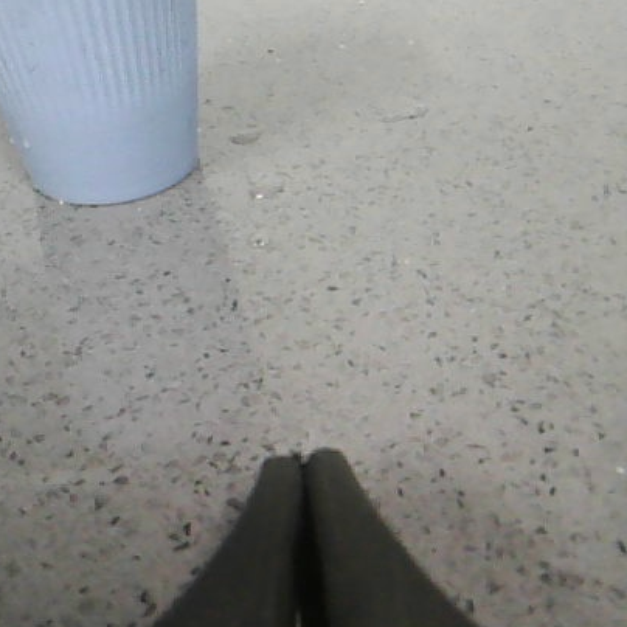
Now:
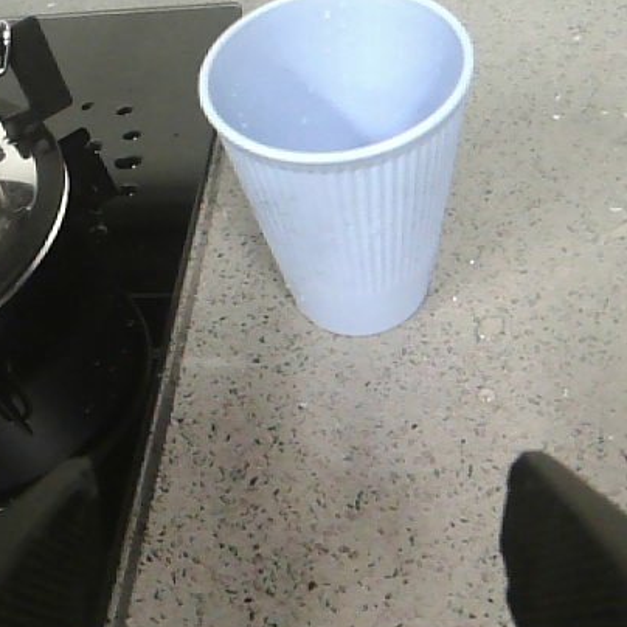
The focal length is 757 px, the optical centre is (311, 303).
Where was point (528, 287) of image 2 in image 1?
[311, 156]
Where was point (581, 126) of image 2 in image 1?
[367, 50]
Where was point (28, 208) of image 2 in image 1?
out of view
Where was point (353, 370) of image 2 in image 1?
[94, 232]
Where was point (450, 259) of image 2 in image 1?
[225, 142]
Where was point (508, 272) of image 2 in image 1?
[289, 146]
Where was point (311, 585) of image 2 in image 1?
out of view
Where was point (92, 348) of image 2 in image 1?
out of view
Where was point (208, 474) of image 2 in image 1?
out of view
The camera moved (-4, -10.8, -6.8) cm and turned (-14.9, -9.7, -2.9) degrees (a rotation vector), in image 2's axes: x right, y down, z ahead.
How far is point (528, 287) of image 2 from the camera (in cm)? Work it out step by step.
In image 1: (311, 156)
Lens distortion: small
Without the rotation = (311, 156) rotated by (14.9, 9.7, 2.9) degrees = (461, -66)
Parallax in y = -66 − 287 = -353 px
Pixels from centre = -66 − 303 = -369 px
Depth = (focal length × move down − pixels from centre × move ahead) / parallax = (757 × (-10.8) − (-369) × (-6.8)) / (-353) = (-8175.6 − 2509.2) / (-353) = -10684.8 / (-353) = 30.3 cm
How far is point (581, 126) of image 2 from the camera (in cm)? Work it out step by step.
In image 1: (367, 50)
Lens distortion: small
Without the rotation = (367, 50) rotated by (14.9, 9.7, 2.9) degrees = (537, -202)
Parallax in y = -202 − 126 = -328 px
Pixels from centre = -202 − 303 = -505 px
Depth = (focal length × move down − pixels from centre × move ahead) / parallax = (757 × (-10.8) − (-505) × (-6.8)) / (-328) = (-8175.6 − 3434) / (-328) = -11609.6 / (-328) = 35.4 cm
